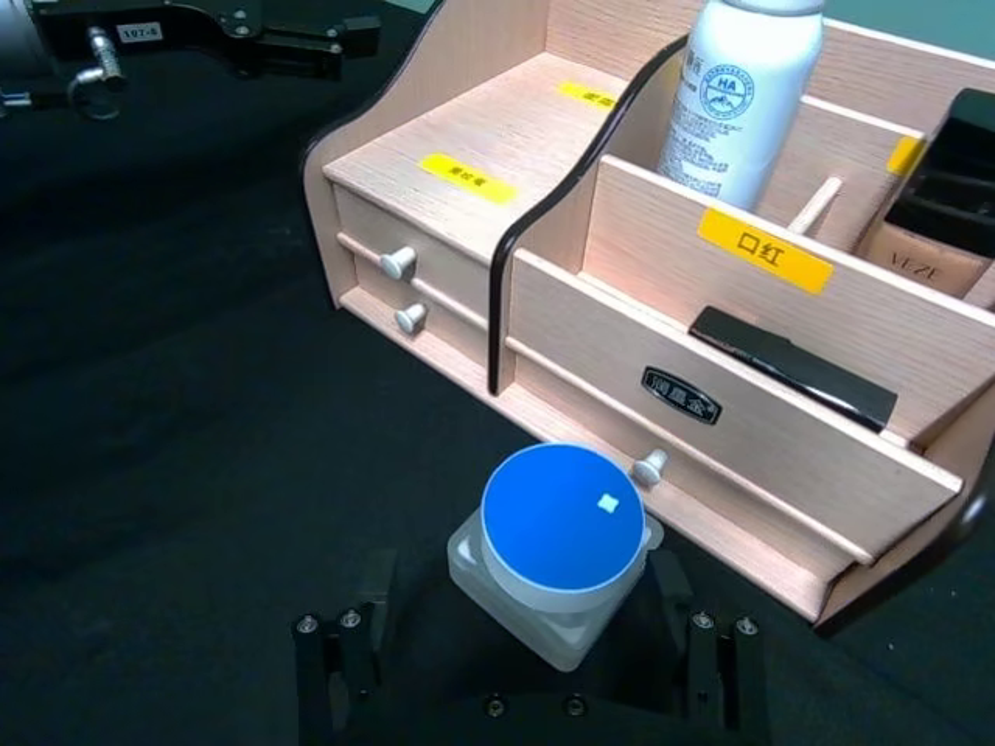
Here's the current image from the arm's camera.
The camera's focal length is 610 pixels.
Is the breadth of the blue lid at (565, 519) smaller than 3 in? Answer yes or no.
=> yes
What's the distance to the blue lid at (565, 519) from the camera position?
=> roughly 0.197 m
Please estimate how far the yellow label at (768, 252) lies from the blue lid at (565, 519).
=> roughly 0.122 m
